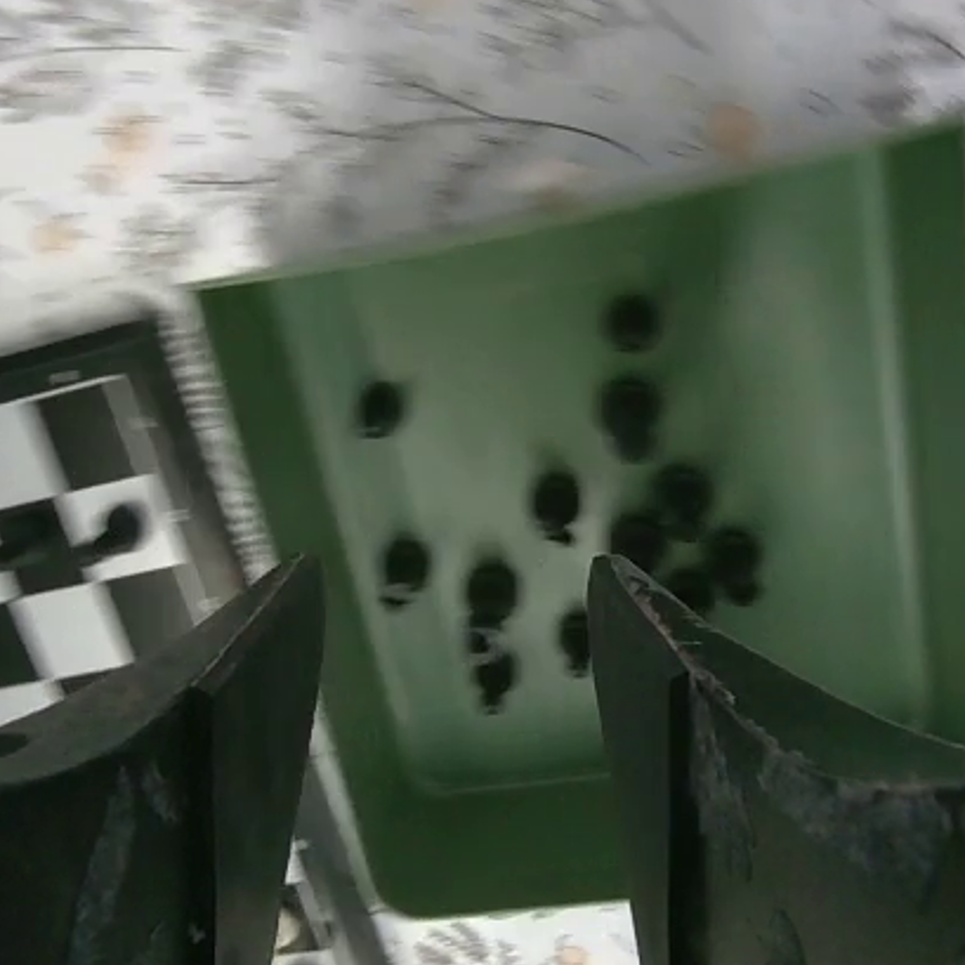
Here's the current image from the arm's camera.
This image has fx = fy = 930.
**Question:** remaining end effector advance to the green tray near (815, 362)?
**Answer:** Approximately 11.4 centimeters.

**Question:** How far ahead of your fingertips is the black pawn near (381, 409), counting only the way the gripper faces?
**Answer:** 11.5 centimeters forward.

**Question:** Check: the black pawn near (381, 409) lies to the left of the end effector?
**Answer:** yes

